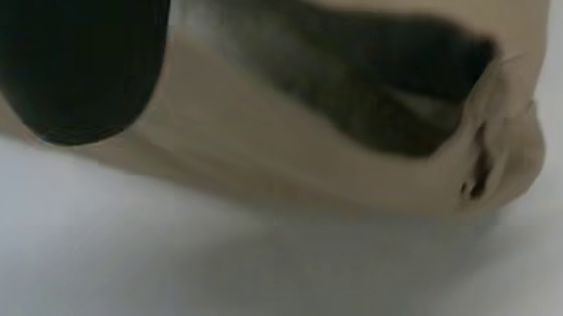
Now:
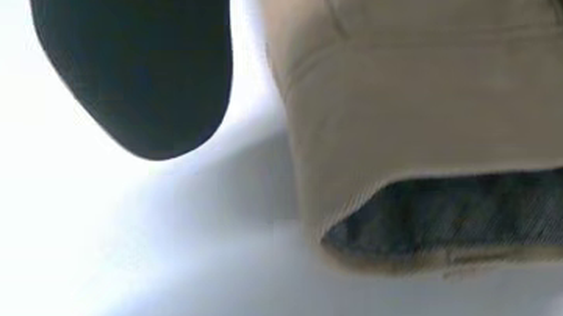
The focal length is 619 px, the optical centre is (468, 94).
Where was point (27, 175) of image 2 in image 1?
out of view
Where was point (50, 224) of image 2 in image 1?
out of view
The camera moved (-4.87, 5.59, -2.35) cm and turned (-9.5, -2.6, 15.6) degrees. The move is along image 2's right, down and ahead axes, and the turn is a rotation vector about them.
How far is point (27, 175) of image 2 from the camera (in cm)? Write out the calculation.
Same point in image 1: out of view, so can't triangulate
Depth by eye ≈ 24.2 cm
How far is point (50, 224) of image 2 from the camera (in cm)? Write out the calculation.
Same point in image 1: out of view, so can't triangulate
Depth by eye ≈ 23.3 cm
